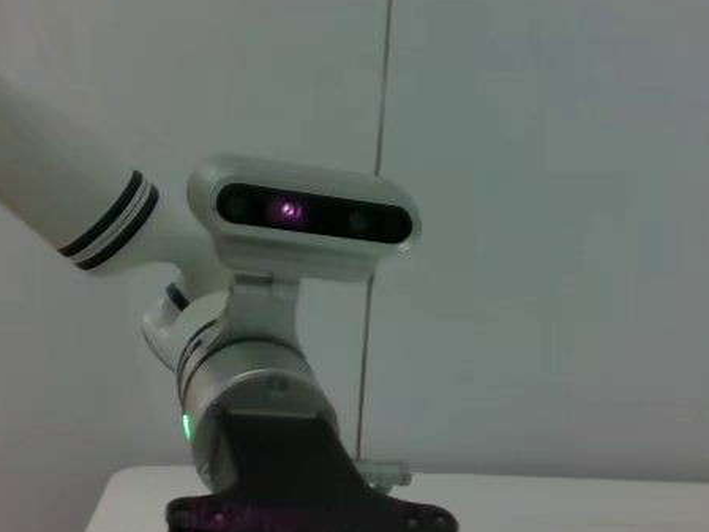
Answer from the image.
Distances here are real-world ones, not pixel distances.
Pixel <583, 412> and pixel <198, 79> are 41.6cm apart.
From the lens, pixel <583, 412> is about 80.2cm away.
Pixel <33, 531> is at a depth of 77.4cm.
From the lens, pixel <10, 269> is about 74.6cm away.
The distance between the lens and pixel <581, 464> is 80.7cm.
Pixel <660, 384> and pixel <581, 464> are 9.5cm apart.
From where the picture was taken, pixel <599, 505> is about 73.4cm away.
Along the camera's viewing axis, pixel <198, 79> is 73.5cm out.
